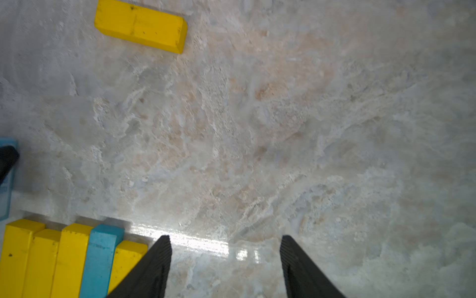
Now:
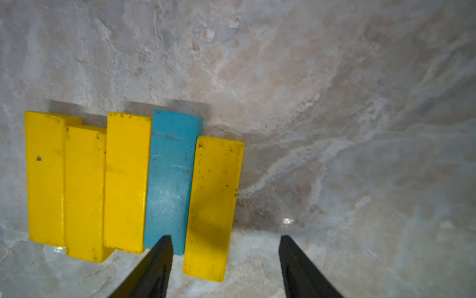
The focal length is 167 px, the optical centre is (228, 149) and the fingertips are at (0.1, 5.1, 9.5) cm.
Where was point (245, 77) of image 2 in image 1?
[150, 208]
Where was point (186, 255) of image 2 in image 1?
out of view
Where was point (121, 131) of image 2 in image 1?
[69, 241]
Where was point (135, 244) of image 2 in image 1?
out of view
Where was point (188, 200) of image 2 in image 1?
[107, 285]
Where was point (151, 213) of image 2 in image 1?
[82, 293]
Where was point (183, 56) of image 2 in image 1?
[115, 194]
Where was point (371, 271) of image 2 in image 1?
out of view
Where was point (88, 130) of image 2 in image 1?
[48, 239]
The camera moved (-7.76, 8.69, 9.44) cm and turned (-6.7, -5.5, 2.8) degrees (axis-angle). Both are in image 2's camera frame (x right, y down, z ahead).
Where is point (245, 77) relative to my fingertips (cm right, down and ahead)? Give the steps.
Match in image 1: (150, 208)
Lens distortion: small, but non-square pixels can throw off triangulation
Estimated depth ≈ 10.9 cm
Right of the camera ≈ 1.2 cm
Down from the camera ≈ -4.4 cm
Offset = (right, down, depth) − fingertips = (1.2, -4.4, 10.9) − (0.1, 5.1, 9.5) = (1.1, -9.5, 1.4) cm
Between the fingers? no
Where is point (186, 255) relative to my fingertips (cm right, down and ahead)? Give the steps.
Match in image 1: out of view, so can't triangulate
Estimated depth ≈ 11.5 cm
Right of the camera ≈ -2.8 cm
Down from the camera ≈ 6.8 cm
Offset = (right, down, depth) − fingertips = (-2.8, 6.8, 11.5) − (0.1, 5.1, 9.5) = (-2.9, 1.7, 2.0) cm
Between the fingers? no
